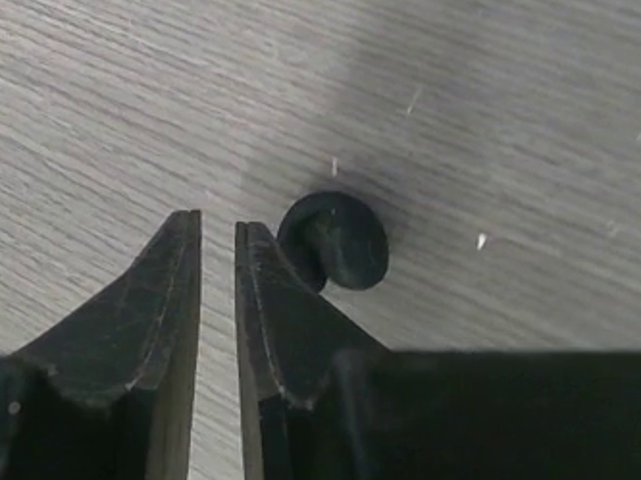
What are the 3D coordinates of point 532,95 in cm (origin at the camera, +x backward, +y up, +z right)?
(-15.0, 2.8, 4.1)

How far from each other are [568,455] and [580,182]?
0.414 ft

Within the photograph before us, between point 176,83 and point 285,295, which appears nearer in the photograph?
point 285,295

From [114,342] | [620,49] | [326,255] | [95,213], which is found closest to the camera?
[114,342]

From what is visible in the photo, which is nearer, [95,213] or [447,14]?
[447,14]

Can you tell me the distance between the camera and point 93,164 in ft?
0.62

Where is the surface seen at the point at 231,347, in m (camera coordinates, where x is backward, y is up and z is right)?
(-0.189, -0.026, -0.022)

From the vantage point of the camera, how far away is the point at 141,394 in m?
0.07

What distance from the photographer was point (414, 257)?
167 millimetres

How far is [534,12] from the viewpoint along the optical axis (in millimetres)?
146

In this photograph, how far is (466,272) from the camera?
0.16 m

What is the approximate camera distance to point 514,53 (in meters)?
0.15

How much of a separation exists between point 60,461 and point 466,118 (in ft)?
0.41

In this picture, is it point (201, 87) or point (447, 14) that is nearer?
point (447, 14)

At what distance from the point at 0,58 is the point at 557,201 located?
142 millimetres

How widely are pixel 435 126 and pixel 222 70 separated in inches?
1.97

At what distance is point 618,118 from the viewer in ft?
0.48

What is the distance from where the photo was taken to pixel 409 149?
161mm

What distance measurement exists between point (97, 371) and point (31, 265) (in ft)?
0.47

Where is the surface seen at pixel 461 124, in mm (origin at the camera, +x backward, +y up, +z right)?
(-156, 24, 28)

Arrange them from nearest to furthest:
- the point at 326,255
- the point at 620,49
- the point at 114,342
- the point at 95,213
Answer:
the point at 114,342, the point at 620,49, the point at 326,255, the point at 95,213

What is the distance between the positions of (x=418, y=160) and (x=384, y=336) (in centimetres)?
4.1

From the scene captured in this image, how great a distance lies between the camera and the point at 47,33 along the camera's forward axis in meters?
0.18
